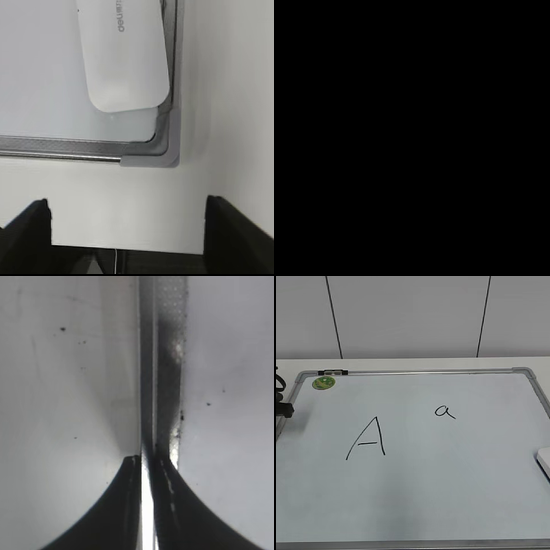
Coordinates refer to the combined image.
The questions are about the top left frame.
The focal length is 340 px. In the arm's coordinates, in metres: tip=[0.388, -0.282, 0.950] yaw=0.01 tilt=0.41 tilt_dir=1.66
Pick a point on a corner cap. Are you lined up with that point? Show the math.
Corner cap: at (166, 145)
Going straight down, the gripper lands at: (129, 176)
Gap right in the picture ≈ 0.030 m
Gap up in the picture ≈ 0.026 m
Picture right, in the arm's axes = (cos(yaw), sin(yaw)) = (cos(0.01), sin(0.01)) = (1.000, 0.010)
Picture up, in the arm's axes = (-sin(yaw), cos(yaw)) = (-0.010, 1.000)
Move = gap right × picture right + gap up × picture up = 0.030 × (1.000, 0.010) + 0.026 × (-0.010, 1.000) = (0.030, 0.026) m
Goal = tip + move = (0.388, -0.282) + (0.030, 0.026) = (0.418, -0.256) m
Distance to move = √(0.030² + 0.026²) = 0.040 m
Lined up (within 0.02 m)? 0.040 ≥ 0.02, so no
